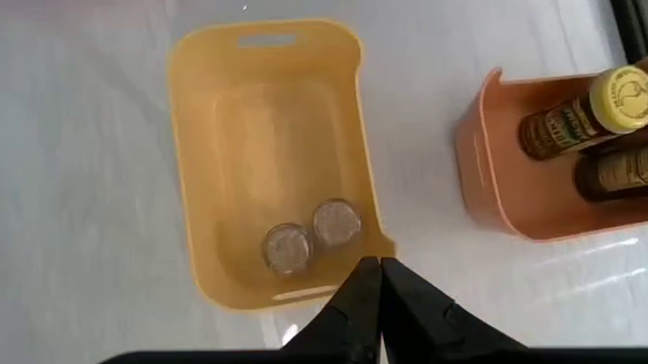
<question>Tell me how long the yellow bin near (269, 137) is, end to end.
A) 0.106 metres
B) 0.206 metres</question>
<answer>B</answer>
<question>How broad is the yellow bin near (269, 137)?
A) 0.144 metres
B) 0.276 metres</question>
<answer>A</answer>
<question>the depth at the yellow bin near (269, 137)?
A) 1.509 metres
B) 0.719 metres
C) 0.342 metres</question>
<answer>C</answer>
